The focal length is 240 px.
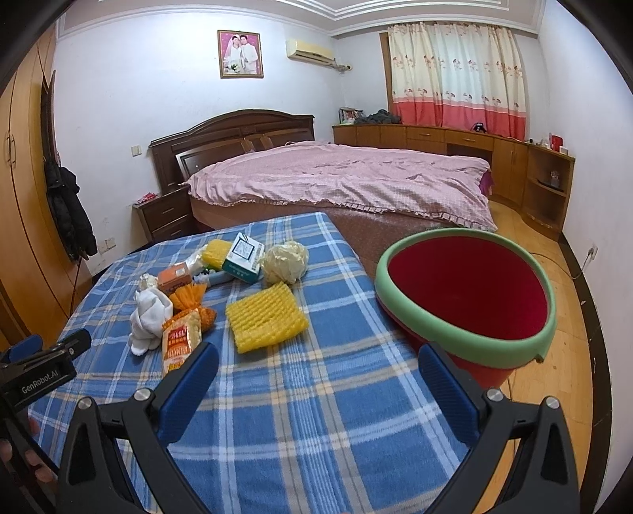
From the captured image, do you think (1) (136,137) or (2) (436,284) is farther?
(1) (136,137)

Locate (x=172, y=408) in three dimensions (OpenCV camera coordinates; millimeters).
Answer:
(-49, 46, 63)

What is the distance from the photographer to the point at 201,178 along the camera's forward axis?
1644mm

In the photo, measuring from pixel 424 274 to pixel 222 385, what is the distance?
328 millimetres

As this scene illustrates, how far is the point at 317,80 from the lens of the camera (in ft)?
8.641

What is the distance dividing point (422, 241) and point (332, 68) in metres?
3.912

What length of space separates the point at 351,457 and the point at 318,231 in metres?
0.374

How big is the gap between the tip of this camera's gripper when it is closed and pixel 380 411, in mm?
88

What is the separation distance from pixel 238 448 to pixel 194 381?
107mm

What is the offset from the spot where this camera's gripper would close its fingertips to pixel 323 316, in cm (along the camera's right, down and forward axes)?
(0.5, 0.8, 12.9)

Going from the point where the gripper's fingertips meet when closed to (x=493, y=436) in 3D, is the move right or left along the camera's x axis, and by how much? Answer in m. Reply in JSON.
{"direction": "right", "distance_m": 0.049}

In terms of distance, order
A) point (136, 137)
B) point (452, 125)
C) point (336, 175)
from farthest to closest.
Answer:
point (452, 125), point (136, 137), point (336, 175)

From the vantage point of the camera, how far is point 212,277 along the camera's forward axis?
32.4cm

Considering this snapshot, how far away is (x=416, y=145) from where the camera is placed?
2575 millimetres

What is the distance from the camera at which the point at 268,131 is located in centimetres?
236.3

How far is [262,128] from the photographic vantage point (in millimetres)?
2294

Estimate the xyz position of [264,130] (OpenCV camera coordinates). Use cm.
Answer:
(-59.3, -160.9, 232.1)

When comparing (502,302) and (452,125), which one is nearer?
(502,302)

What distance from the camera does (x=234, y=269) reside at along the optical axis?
31.2cm

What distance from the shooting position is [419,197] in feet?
2.402

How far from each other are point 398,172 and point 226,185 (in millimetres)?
1058

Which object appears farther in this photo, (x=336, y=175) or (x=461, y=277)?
(x=336, y=175)

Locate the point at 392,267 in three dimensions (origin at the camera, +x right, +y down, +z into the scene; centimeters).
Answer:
(10.0, -0.9, 31.2)

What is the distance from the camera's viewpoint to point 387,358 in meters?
0.200

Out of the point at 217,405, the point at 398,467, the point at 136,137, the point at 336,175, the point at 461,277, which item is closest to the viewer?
the point at 398,467

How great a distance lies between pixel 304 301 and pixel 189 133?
2260 mm

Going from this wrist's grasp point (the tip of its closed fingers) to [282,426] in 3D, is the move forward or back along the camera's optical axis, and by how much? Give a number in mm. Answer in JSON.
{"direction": "forward", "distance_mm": 29}
